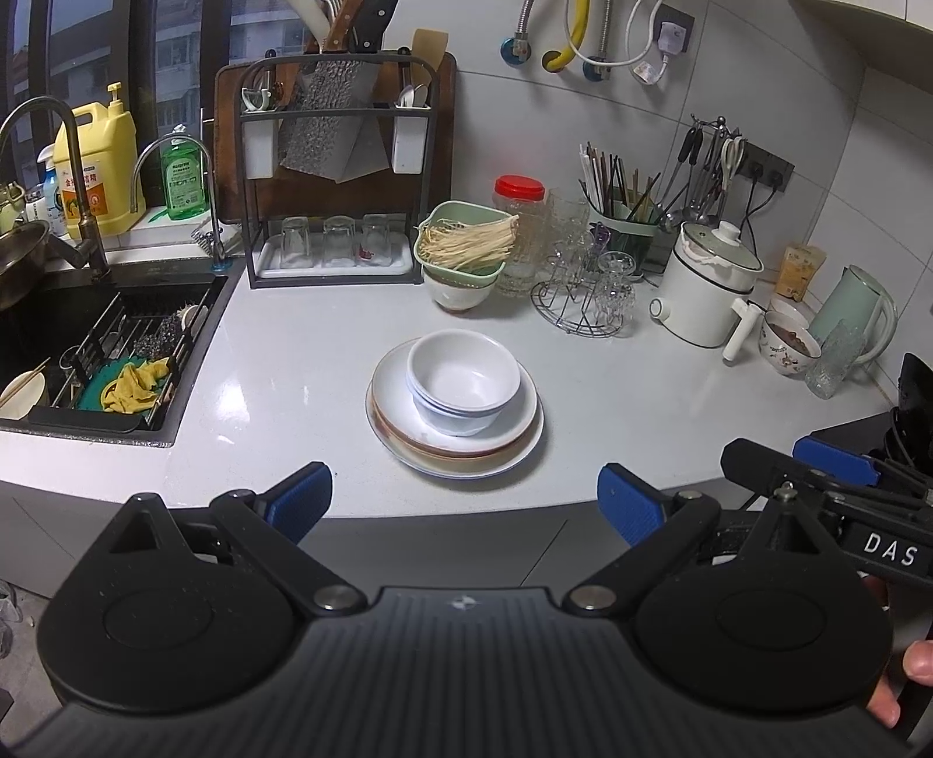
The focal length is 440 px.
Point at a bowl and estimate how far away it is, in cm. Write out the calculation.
Location: (458, 369)
Opposite edges: (407, 362), (519, 383)
Apparent size = sqrt((519 - 407)**2 + (383 - 362)**2) = 114 px
Physical size ~ 12.2 cm
Distance = focal length * physical size / apparent size = 440 * 12.2 / 114 = 47.1 cm
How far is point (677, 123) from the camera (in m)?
0.740
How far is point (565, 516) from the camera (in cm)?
46.2
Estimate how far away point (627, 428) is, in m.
0.545
